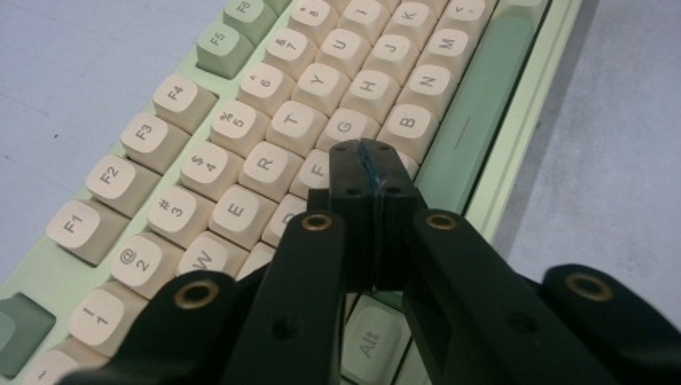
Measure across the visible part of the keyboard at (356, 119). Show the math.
Physical span ≈ 19.2 cm
Edges: (50, 222), (561, 52)
Span in pixels = √((561 − 50)² + (222 − 52)²) = 539 px
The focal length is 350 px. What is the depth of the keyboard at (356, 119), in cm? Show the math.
Depth = focal length × physical span / span in pixels = 350 × 19.2 / 539 = 12.5 cm
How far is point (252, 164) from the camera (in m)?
0.120
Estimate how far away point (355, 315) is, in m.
0.099
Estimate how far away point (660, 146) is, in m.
0.130
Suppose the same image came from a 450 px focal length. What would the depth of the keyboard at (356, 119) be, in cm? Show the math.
Depth = focal length × physical span / span in pixels = 450 × 19.2 / 539 = 16.0 cm
